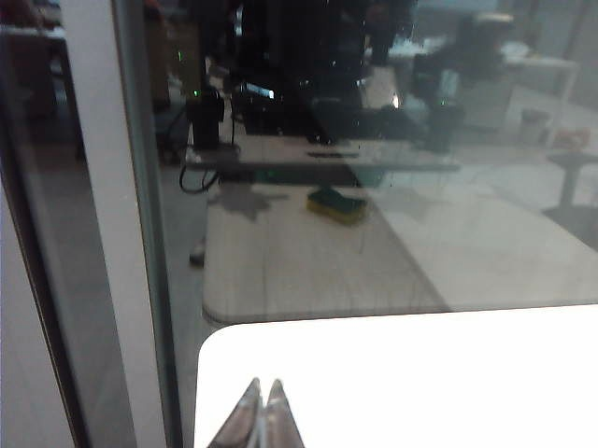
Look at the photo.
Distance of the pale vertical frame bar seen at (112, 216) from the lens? 14.5 inches
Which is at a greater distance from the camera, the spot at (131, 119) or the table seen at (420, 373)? The table seen at (420, 373)
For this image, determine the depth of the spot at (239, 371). 18.4 inches
